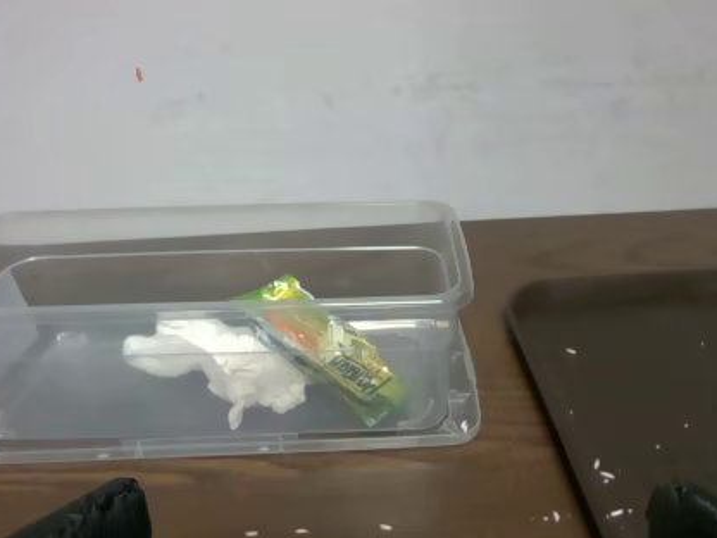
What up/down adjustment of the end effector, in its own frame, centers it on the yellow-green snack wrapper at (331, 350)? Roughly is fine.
8 cm down.
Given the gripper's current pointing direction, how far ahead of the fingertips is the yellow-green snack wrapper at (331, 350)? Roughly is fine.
19 cm.
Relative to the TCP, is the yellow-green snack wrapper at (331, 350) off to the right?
No.
